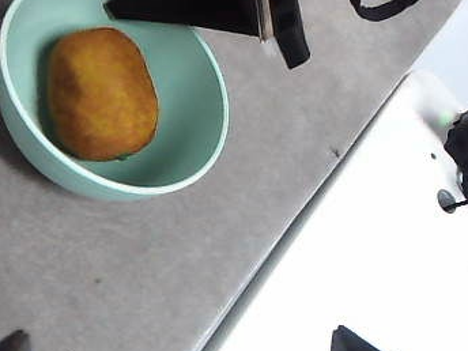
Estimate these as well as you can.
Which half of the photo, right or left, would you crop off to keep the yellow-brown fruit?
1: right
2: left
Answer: 1
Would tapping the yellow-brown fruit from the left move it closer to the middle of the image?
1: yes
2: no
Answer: 1
